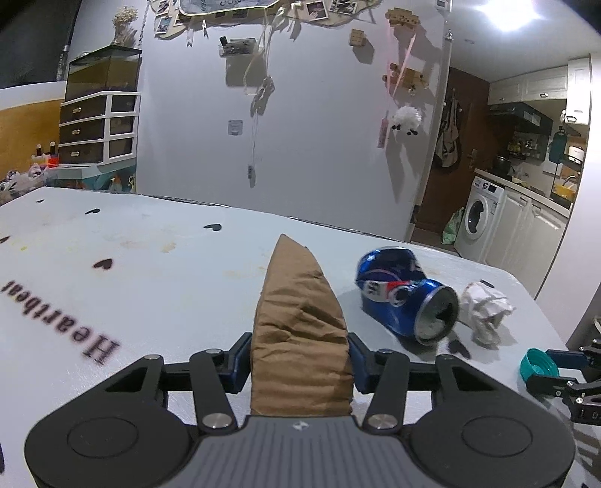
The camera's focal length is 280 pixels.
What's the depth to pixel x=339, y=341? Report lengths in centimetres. I'd say 12.2 centimetres.
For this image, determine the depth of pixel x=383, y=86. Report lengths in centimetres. Roughly 71.9 centimetres from the viewpoint.
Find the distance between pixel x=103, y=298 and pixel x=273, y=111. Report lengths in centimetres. Roughly 83.9 centimetres in a straight line.
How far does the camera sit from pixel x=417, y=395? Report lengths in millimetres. About 184 millimetres from the camera.
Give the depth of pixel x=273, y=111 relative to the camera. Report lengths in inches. Estimated at 32.6 inches.
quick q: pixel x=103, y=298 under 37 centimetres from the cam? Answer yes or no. yes
